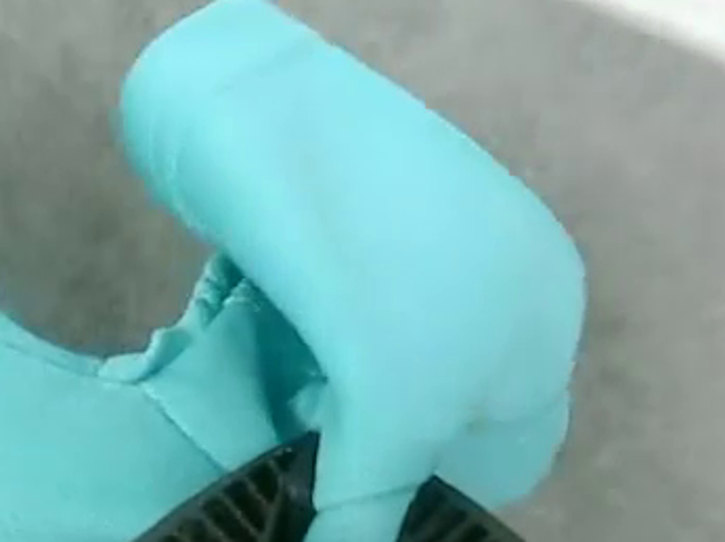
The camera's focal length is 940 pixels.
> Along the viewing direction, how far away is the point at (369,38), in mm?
approx. 404 millimetres
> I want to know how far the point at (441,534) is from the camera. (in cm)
approx. 11.5 centimetres
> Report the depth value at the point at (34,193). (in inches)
approx. 13.8 inches
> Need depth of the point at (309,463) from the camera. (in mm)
approx. 131 millimetres
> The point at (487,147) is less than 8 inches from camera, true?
no
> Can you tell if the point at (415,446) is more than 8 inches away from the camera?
no
